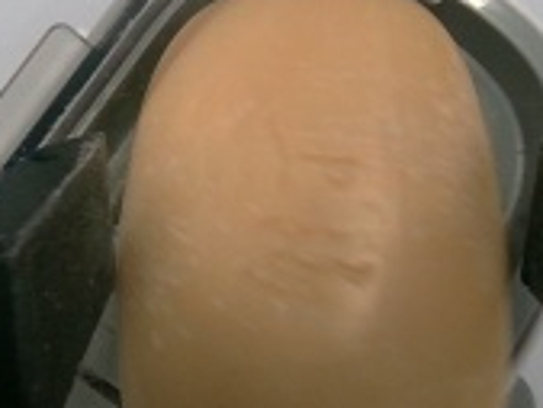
Question: What is the true 3D distance from point (470, 319) to point (75, 306)? Answer in a sentence.
Answer: That's roughly 0.049 meters.

Question: depth of point (40, 216)
Answer in a sentence.
Answer: The depth is 0.078 meters.

Question: What's the distance from my viewpoint to point (358, 371)? Answer in a sentence.
Answer: It's about 0.079 meters away.

Question: What's the straight distance from point (11, 236) over to point (81, 184)? Tell me briefly.
Answer: Best guess: 0.018 meters.

Question: Can you measure point (358, 371) to point (46, 354)? Tell me briefly.
Answer: Around 0.035 meters, point to point.

Question: please estimate depth for point (81, 184)
Tell me briefly.
Answer: Close to 0.090 meters.

Question: Where along the depth axis is point (11, 236), counting from the camera? Tell me briefly.
Answer: Somewhere near 0.074 meters.

Question: Range to point (46, 354)? Answer in a sentence.
Answer: That's 0.078 meters.

